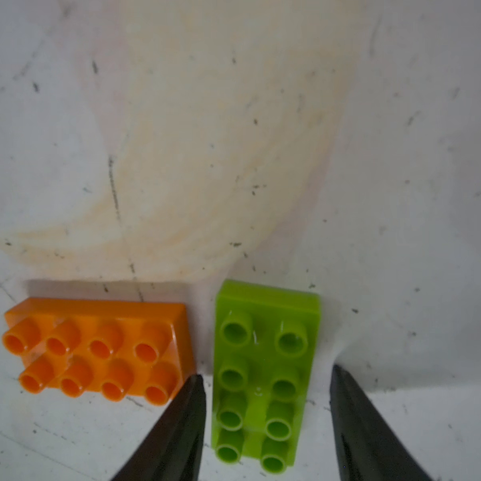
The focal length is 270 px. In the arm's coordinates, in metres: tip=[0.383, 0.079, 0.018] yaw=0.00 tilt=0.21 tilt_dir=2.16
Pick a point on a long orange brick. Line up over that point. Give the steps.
Long orange brick: at (100, 350)
Going straight down, the gripper lands at: (266, 389)
Error right in the image ≈ -0.054 m
Error up in the image ≈ 0.016 m
Image right, in the arm's axes = (cos(yaw), sin(yaw)) = (cos(0.00), sin(0.00)) = (1.000, 0.000)
Image up, in the arm's axes = (-sin(yaw), cos(yaw)) = (0.000, 1.000)
Move = error right × image right + error up × image up = -0.054 × (1.000, 0.000) + 0.016 × (0.000, 1.000) = (-0.054, 0.016) m
Target = tip + move = (0.383, 0.079) + (-0.054, 0.016) = (0.329, 0.095) m
Distance to move = √((-0.054)² + 0.016²) = 0.056 m
Already lined up (within 0.02 m)? 0.056 ≥ 0.02, so no
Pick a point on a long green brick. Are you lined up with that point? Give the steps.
Long green brick: at (266, 329)
Going straight down, the gripper lands at: (266, 389)
Error right in the image ≈ 0.001 m
Error up in the image ≈ 0.027 m
Image right, in the arm's axes = (cos(yaw), sin(yaw)) = (cos(0.00), sin(0.00)) = (1.000, 0.000)
Image up, in the arm's axes = (-sin(yaw), cos(yaw)) = (0.000, 1.000)
Move = error right × image right + error up × image up = 0.001 × (1.000, 0.000) + 0.027 × (0.000, 1.000) = (0.001, 0.027) m
Target = tip + move = (0.383, 0.079) + (0.001, 0.027) = (0.384, 0.106) m
Distance to move = √(0.001² + 0.027²) = 0.027 m
Lined up (within 0.02 m)? 0.027 ≥ 0.02, so no
